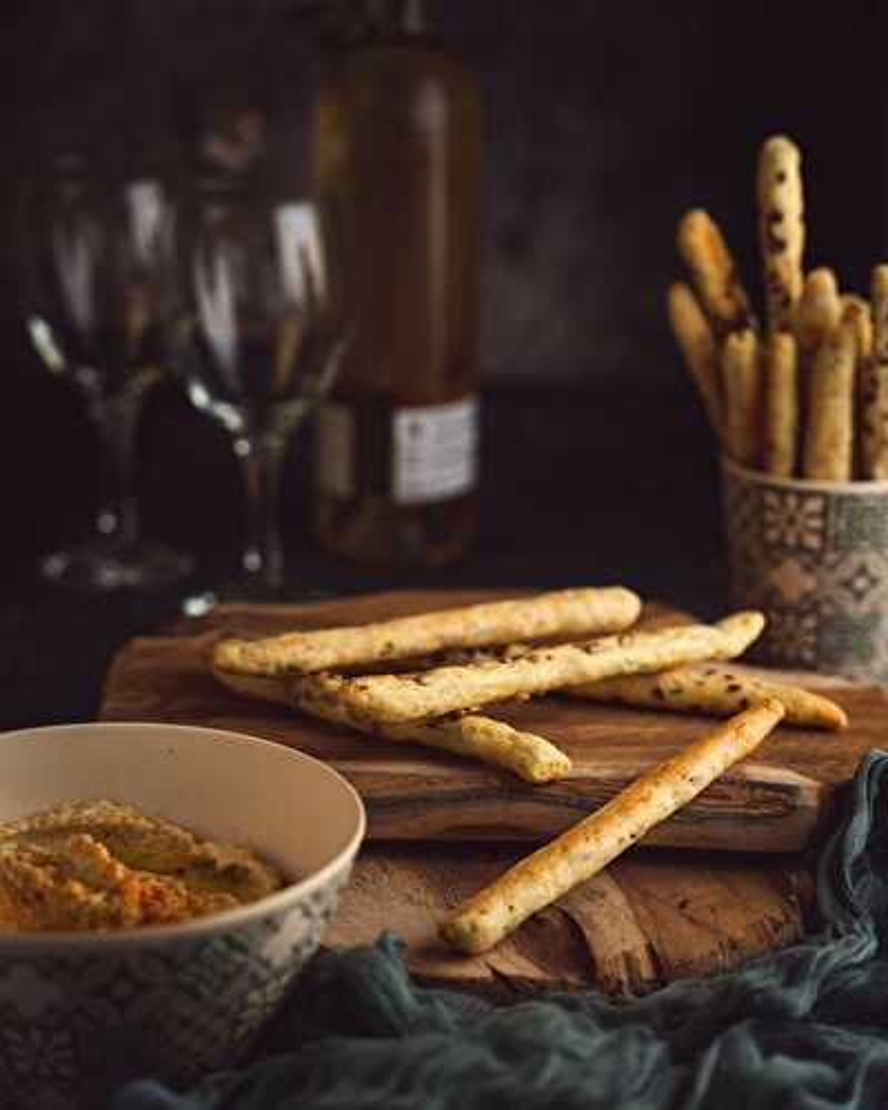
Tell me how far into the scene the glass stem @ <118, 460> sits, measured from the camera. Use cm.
132.1 cm
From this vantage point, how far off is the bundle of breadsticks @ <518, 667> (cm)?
97.5 cm
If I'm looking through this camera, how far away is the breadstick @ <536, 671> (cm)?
97.6 cm
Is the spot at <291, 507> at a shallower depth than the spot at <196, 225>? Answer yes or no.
no
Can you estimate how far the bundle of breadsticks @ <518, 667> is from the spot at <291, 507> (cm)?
46.5 cm
